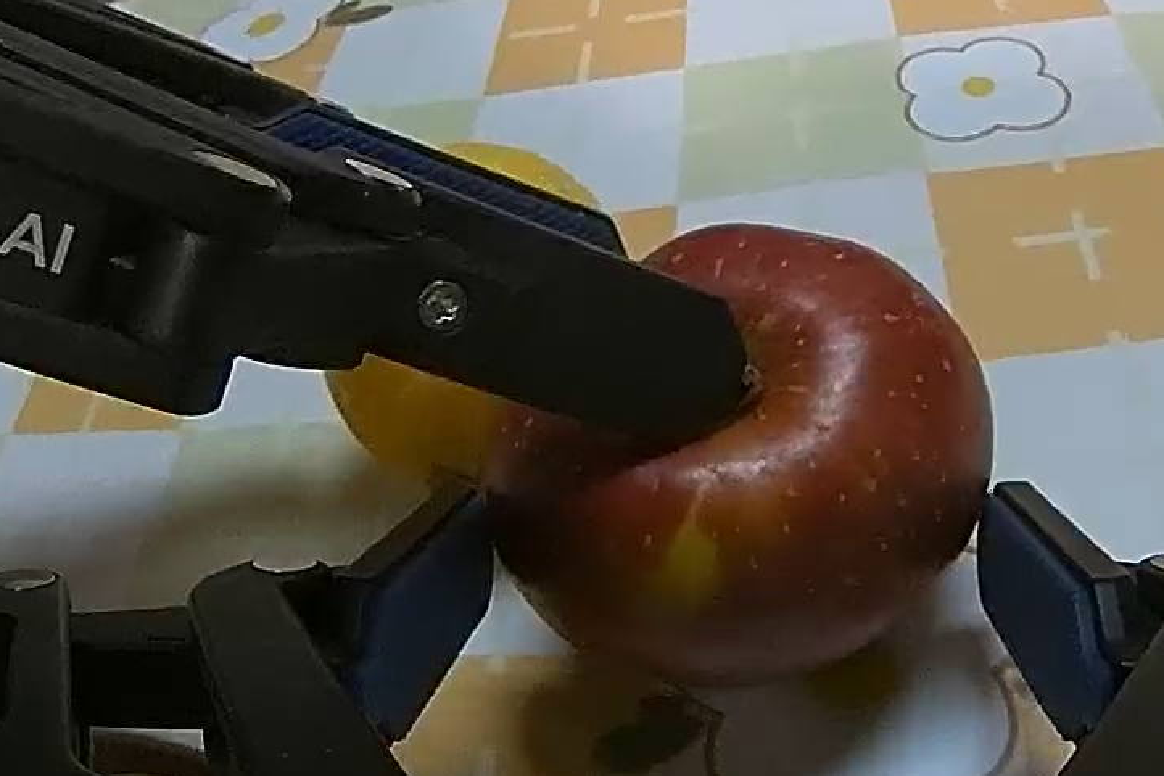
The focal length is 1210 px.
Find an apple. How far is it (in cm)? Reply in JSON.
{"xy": [739, 462], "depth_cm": 12.4}
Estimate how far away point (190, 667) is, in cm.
8.6
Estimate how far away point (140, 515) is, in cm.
22.6
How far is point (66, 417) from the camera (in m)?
0.252
